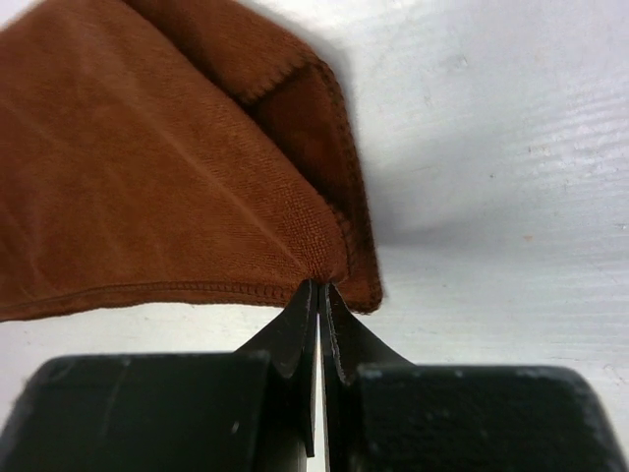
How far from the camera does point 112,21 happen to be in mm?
143

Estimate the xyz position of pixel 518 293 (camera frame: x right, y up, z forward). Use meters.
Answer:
(0.079, -0.021, 0.154)

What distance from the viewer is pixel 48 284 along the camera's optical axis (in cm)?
25.7

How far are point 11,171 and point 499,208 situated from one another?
25.3 centimetres

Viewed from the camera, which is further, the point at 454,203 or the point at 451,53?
the point at 454,203

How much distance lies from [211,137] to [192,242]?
65 millimetres

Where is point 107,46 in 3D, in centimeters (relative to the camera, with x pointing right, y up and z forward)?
(-8.4, 7.7, 15.0)

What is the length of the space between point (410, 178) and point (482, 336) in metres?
0.079

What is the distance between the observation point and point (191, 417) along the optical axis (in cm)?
3.1

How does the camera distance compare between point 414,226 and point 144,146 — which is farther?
point 144,146

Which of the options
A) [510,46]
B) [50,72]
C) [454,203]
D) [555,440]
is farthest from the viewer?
[50,72]

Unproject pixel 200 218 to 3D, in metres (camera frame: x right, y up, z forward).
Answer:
(-0.059, 0.011, 0.188)

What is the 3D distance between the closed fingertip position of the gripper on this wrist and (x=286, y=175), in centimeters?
4.6

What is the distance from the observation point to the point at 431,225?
0.153 meters

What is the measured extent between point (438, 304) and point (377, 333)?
36 millimetres

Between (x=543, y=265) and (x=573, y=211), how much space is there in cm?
2.3

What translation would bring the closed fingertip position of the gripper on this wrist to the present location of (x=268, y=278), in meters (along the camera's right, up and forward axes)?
(-0.025, 0.000, 0.042)

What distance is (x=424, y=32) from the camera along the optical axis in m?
0.122

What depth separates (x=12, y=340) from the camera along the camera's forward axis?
0.341 m

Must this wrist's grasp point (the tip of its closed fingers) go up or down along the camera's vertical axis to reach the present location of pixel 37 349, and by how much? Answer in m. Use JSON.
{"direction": "down", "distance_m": 0.076}

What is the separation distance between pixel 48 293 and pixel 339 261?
0.222 metres

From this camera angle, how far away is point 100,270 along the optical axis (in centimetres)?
23.5

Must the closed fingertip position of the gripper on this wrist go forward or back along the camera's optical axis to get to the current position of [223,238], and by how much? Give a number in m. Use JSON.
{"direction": "forward", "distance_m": 0.040}

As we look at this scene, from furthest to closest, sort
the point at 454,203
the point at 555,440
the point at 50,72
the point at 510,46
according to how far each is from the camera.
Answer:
1. the point at 50,72
2. the point at 454,203
3. the point at 510,46
4. the point at 555,440

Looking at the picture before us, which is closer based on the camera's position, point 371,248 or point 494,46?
point 494,46

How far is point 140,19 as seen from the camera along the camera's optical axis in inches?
5.54

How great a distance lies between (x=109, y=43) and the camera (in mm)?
148
